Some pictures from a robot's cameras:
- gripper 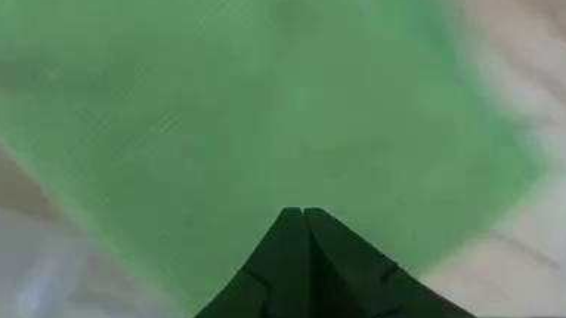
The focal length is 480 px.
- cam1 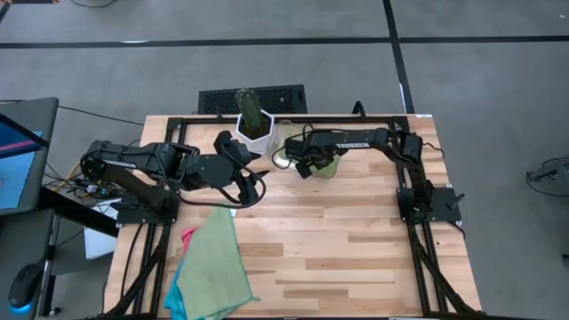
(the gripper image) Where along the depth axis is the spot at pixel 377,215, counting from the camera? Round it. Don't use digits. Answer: seventeen centimetres
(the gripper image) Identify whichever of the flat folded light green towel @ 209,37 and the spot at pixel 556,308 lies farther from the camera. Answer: the spot at pixel 556,308
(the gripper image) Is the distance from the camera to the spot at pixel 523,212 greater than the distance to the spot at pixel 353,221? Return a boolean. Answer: true
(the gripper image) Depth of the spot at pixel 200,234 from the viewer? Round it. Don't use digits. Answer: fourteen centimetres
